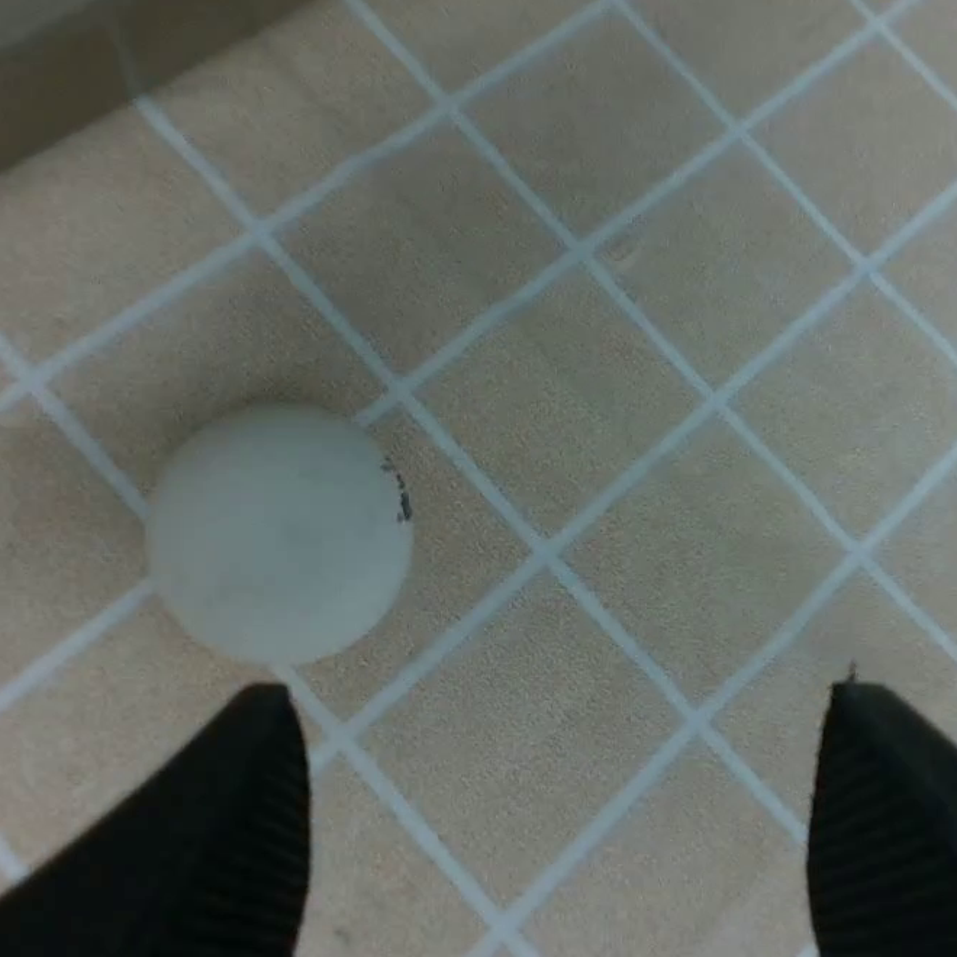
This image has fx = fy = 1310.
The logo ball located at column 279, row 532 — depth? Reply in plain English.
In camera coordinates, the logo ball located at column 279, row 532 has a depth of 18 centimetres.
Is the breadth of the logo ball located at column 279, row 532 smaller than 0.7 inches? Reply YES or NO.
NO
